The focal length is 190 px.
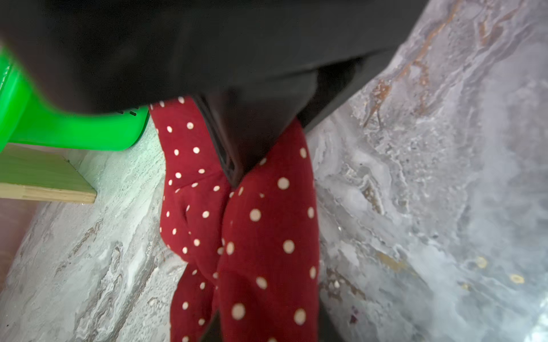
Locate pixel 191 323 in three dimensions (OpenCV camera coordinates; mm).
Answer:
(-44, 80, 105)

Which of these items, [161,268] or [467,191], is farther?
[161,268]

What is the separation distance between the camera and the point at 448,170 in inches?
3.37

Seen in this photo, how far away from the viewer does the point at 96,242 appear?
22.3 cm

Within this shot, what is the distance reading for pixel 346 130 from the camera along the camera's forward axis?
111mm

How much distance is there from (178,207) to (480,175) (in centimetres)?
15.4

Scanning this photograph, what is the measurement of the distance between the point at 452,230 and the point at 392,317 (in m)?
0.04

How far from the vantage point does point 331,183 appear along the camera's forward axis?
0.11 m

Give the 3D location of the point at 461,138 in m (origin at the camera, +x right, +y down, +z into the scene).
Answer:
(0.085, -0.013, 0.086)

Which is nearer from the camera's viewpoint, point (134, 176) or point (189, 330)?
point (189, 330)

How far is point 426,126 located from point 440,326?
0.263 ft

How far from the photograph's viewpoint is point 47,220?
12.37 inches

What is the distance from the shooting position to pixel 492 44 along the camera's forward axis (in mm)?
88

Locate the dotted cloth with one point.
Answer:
(267, 237)

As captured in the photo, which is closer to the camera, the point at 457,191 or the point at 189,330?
the point at 457,191

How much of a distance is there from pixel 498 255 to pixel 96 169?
0.39 m

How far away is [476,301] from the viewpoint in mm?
73

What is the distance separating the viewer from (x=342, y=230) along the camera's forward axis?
0.10 metres
